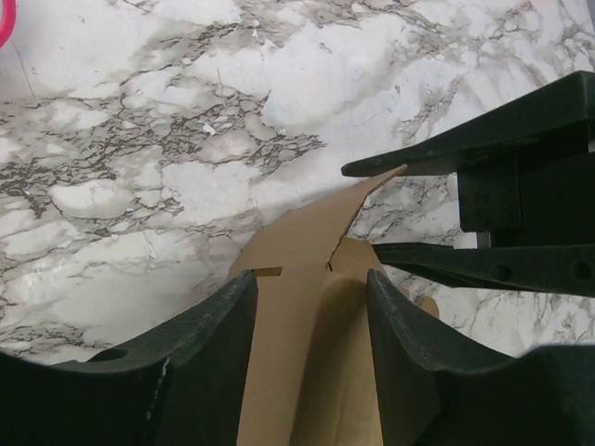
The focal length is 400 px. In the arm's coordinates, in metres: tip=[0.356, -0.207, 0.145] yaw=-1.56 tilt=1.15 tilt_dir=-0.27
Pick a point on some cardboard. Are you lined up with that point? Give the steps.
Cardboard: at (310, 404)
Where the gripper would land if lowered vertically: (210, 292)
Offset right in the picture ≈ 0.006 m
Offset up in the picture ≈ -0.046 m
Picture right, in the arm's axes = (cos(yaw), sin(yaw)) = (cos(-1.56), sin(-1.56)) = (0.011, -1.000)
Picture up, in the arm's axes = (-sin(yaw), cos(yaw)) = (1.000, 0.011)
Move = offset right × picture right + offset up × picture up = 0.006 × (0.011, -1.000) + (-0.046) × (1.000, 0.011) = (-0.046, -0.007) m
Target = tip + move = (0.356, -0.207) + (-0.046, -0.007) = (0.310, -0.214) m
Length of the move = √((-0.046)² + (-0.007)²) = 0.047 m
Lined up (within 0.02 m)? 0.047 ≥ 0.02, so no
